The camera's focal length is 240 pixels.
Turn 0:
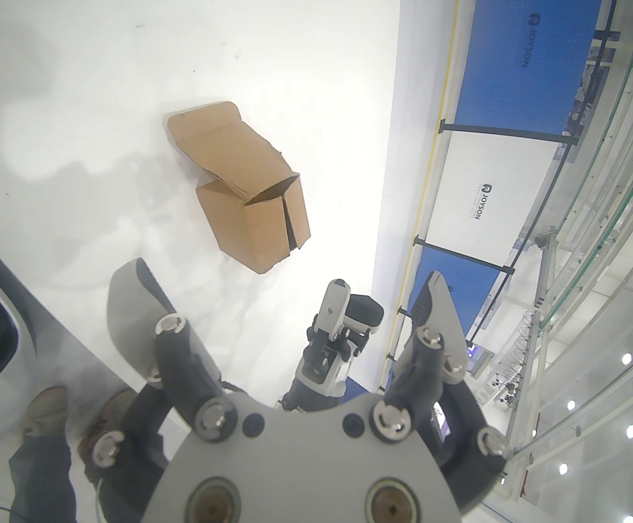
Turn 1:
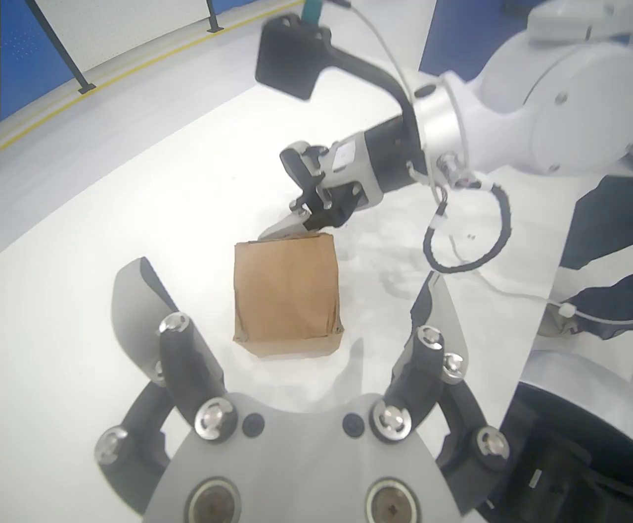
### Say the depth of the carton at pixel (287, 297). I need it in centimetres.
17.1

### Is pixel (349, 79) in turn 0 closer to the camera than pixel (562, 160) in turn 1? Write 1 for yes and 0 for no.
0

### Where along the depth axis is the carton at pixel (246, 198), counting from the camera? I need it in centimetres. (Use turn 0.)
20.3

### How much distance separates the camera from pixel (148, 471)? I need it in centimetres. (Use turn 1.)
6.2

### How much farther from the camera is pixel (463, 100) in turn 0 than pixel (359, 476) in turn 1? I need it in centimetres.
225.8

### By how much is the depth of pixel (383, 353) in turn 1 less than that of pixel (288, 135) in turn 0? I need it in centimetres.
8.4

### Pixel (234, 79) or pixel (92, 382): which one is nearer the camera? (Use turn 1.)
pixel (92, 382)

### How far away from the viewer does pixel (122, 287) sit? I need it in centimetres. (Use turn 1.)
8.8

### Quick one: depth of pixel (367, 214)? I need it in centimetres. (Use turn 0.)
57.1

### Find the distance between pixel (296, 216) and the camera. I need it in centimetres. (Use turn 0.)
25.5

